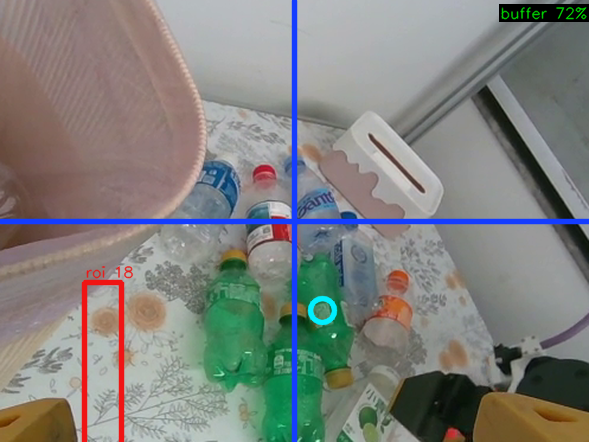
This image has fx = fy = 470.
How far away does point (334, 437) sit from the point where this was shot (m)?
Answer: 0.467 m
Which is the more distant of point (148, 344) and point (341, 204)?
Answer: point (341, 204)
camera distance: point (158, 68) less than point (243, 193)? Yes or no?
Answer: yes
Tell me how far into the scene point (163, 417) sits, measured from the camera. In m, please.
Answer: 0.413 m
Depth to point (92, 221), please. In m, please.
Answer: 0.238 m
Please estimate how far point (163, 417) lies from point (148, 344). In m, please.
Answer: 0.071 m
